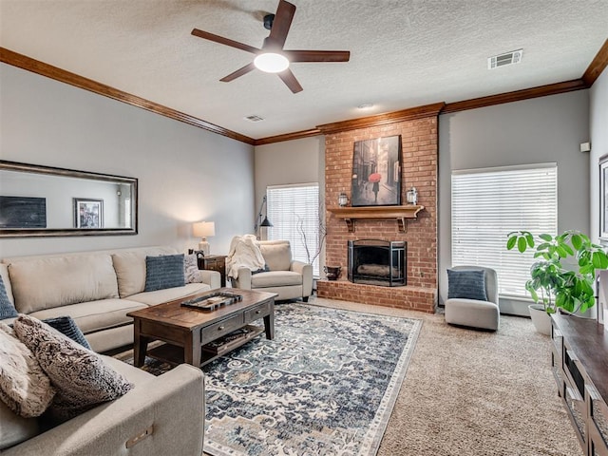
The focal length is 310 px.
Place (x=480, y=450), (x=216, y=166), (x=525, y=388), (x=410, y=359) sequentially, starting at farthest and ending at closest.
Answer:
(x=216, y=166) → (x=410, y=359) → (x=525, y=388) → (x=480, y=450)

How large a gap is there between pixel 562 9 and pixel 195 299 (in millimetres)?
3928

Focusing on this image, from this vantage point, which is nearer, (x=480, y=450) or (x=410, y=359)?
(x=480, y=450)

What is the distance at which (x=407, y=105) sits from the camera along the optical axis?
4496 mm

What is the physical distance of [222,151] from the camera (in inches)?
219

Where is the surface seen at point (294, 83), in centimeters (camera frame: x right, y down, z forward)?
(-9, -137, 294)

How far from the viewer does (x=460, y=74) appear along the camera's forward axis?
3.52 metres

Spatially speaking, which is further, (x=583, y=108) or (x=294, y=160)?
(x=294, y=160)

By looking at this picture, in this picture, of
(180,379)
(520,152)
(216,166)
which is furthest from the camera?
(216,166)

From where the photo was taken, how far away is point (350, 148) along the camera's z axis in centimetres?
521

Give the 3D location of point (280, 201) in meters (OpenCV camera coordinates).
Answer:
(-0.46, -0.51, 6.08)

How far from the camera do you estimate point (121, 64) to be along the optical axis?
3.21 metres

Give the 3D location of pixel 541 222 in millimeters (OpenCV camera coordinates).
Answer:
(3046, -67, 3973)

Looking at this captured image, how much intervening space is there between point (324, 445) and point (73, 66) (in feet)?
13.6

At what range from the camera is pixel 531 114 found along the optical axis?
3988mm

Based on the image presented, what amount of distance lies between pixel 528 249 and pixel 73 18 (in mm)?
5400

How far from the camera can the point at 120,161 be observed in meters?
3.98

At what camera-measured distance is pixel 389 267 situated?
475 cm

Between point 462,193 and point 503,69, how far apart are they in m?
1.63

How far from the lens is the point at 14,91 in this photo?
3.05 meters

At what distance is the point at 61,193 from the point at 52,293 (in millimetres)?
1167

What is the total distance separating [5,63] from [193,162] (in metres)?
2.33

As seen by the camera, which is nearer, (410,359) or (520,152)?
(410,359)
